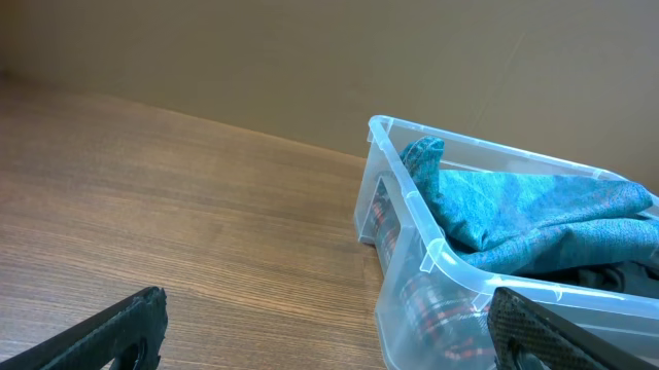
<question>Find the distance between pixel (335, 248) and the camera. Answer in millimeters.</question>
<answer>approximately 387 millimeters</answer>
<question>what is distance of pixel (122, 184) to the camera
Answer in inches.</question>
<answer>approximately 15.2 inches</answer>
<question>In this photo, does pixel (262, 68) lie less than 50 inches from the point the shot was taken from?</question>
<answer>yes</answer>
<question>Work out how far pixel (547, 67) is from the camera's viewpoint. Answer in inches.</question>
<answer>approximately 21.2 inches</answer>
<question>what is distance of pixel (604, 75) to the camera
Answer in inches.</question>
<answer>approximately 21.4 inches</answer>
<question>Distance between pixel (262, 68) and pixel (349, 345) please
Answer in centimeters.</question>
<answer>approximately 44.6 centimeters</answer>
